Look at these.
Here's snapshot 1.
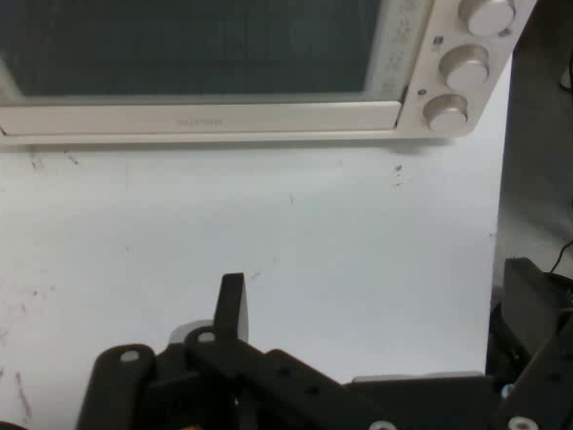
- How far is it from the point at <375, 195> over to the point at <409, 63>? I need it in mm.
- approximately 142 mm
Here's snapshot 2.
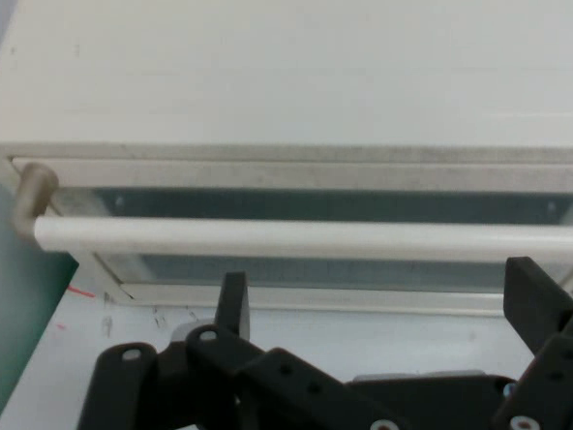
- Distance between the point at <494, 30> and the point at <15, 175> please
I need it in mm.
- approximately 302 mm
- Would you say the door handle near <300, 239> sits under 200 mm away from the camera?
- no
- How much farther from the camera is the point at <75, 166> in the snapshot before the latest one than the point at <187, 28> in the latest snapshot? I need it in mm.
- 246 mm
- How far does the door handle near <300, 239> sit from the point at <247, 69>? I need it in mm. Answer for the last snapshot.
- approximately 108 mm
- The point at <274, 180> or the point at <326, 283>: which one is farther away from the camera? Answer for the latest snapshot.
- the point at <326, 283>
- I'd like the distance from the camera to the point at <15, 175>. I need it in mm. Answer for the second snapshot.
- approximately 362 mm
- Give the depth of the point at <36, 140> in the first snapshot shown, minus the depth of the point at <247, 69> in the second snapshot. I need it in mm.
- 239 mm
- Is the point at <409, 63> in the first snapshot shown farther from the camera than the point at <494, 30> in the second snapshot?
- yes
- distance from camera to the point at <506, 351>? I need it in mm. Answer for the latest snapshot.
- approximately 569 mm
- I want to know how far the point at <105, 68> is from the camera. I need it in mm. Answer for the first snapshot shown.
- approximately 511 mm
